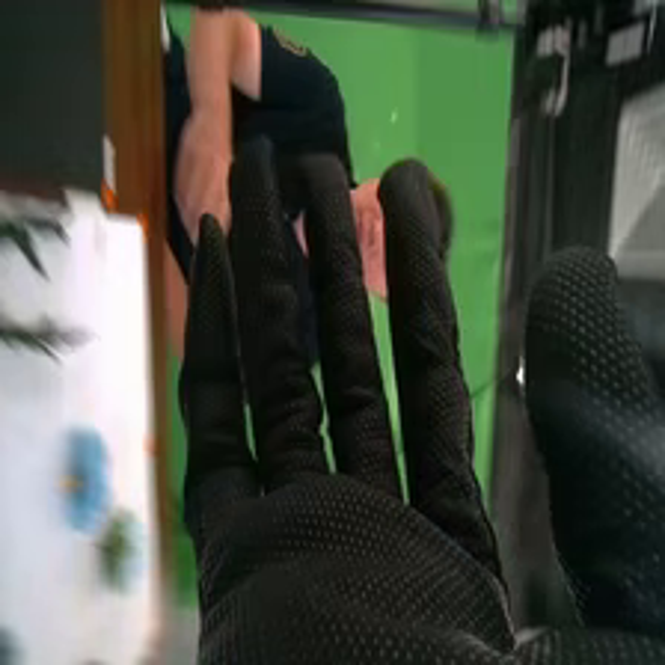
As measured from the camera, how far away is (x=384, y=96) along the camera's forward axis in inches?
55.13

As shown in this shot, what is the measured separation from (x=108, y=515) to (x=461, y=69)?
153.9 cm

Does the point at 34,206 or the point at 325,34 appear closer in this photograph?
the point at 34,206

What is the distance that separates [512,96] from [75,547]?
169.6 cm

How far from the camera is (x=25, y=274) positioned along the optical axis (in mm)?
227

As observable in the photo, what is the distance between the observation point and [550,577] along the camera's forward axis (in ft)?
7.541

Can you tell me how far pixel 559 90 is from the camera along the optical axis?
2.740m

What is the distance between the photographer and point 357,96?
138.8 centimetres

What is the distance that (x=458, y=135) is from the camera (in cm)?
143.9

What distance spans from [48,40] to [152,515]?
0.300 meters

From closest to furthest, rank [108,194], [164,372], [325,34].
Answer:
1. [108,194]
2. [164,372]
3. [325,34]

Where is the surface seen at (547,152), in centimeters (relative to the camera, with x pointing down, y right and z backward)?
(-83.2, 176.7, -277.5)

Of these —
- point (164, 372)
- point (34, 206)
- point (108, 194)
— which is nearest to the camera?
point (34, 206)

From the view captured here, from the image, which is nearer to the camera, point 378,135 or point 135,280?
point 135,280

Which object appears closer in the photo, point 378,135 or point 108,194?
point 108,194

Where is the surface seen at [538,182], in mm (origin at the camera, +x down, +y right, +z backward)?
(-693, 1695, -2781)

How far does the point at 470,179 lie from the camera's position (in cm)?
144.4

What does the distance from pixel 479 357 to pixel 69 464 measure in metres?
1.473

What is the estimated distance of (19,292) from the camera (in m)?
0.223

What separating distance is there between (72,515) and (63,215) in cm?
13.9

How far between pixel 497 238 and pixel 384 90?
0.607 metres

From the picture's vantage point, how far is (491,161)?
4.771 ft

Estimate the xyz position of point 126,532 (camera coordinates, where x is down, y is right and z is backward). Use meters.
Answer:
(0.122, -0.225, -0.356)
